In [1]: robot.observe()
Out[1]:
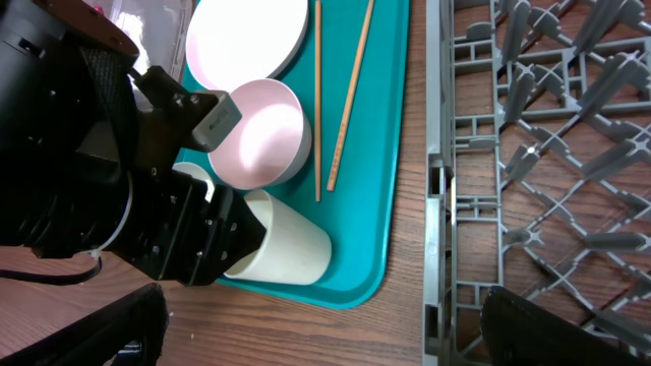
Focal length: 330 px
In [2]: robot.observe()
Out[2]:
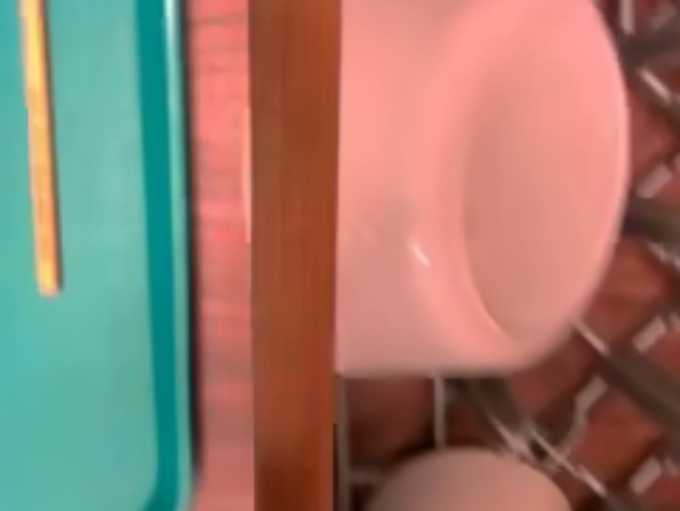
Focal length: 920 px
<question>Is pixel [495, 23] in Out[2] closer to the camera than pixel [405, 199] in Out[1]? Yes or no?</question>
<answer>Yes.</answer>
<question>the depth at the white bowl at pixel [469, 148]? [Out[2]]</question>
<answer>About 0.203 m.</answer>
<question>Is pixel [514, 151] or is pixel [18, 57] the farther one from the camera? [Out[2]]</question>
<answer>Pixel [18, 57].</answer>
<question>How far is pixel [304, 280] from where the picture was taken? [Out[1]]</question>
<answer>About 0.307 m.</answer>
